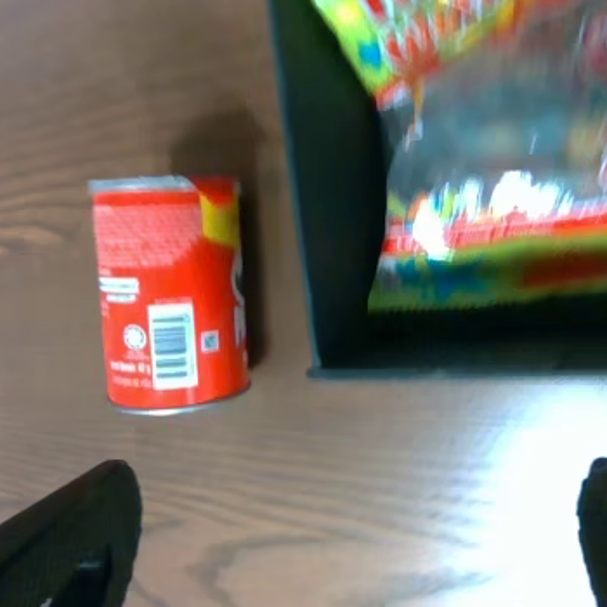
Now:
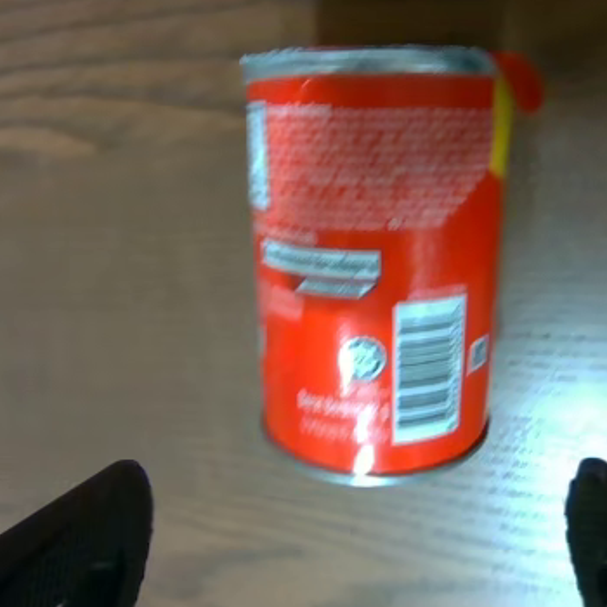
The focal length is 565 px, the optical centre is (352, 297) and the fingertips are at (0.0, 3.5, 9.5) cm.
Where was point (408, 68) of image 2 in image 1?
[145, 186]
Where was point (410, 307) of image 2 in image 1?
[156, 308]
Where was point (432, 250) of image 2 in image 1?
[165, 277]
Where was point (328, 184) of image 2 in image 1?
[112, 243]
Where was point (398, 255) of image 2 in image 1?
[147, 280]
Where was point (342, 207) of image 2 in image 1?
[119, 254]
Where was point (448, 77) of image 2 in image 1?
[163, 190]
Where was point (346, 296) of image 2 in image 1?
[124, 302]
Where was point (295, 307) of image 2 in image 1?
[106, 311]
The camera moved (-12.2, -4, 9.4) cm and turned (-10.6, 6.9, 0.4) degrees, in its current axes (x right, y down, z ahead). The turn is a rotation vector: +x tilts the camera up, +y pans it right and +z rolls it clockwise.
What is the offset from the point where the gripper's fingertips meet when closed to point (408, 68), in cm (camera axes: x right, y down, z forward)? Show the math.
Match in image 1: (145, 186)
Lens distortion: small
Without the rotation = (145, 186) rotated by (10.6, -6.9, -0.4) degrees = (47, 64)
Disparity in x = 47 − 408 = -361 px
Pixels from centre = 47 − 352 = -305 px
Depth = (focal length × move right − pixels from centre × move ahead) / disparity = (565 × (-12.2) − (-305) × 9.4) / (-361) = (-6893 − (-2867)) / (-361) = -4026 / (-361) = 11.2 cm
Right of the camera = (x − centre x) × depth / focal length = (408 − 352) × 11.2 / 565 = 1.1 cm
Down from the camera = (y − centre y) × depth / focal length = (68 − 297) × 11.2 / 565 = -4.5 cm
Offset = (right, down, depth) − fingertips = (1.1, -4.5, 11.2) − (0.0, 3.5, 9.5) = (1.1, -8.0, 1.7) cm
Between the fingers? no
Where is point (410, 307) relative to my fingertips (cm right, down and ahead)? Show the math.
Match in image 1: (156, 308)
Lens distortion: small
Without the rotation = (156, 308) rotated by (10.6, -6.9, -0.4) degrees = (72, 202)
Disparity in x = 72 − 410 = -338 px
Pixels from centre = 72 − 352 = -280 px
Depth = (focal length × move right − pixels from centre × move ahead) / disparity = (565 × (-12.2) − (-280) × 9.4) / (-338) = (-6893 − (-2632)) / (-338) = -4261 / (-338) = 12.6 cm
Right of the camera = (x − centre x) × depth / focal length = (410 − 352) × 12.6 / 565 = 1.3 cm
Down from the camera = (y − centre y) × depth / focal length = (307 − 297) × 12.6 / 565 = 0.2 cm
Offset = (right, down, depth) − fingertips = (1.3, 0.2, 12.6) − (0.0, 3.5, 9.5) = (1.3, -3.3, 3.1) cm
Between the fingers? no
